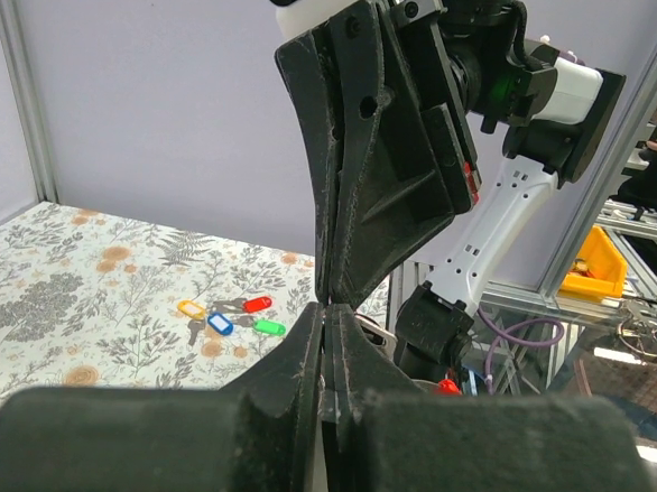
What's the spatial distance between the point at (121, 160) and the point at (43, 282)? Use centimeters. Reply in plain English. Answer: Close to 29.9 cm.
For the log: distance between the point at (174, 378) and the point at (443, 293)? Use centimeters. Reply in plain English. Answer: Best guess: 35.2 cm.
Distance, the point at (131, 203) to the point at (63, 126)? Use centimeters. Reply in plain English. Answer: Best guess: 18.8 cm.
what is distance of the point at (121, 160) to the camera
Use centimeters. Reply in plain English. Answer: Approximately 86.3 cm.
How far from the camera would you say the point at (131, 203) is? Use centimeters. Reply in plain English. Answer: I'd estimate 90.7 cm.
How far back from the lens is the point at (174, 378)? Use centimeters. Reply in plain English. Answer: About 54.9 cm.
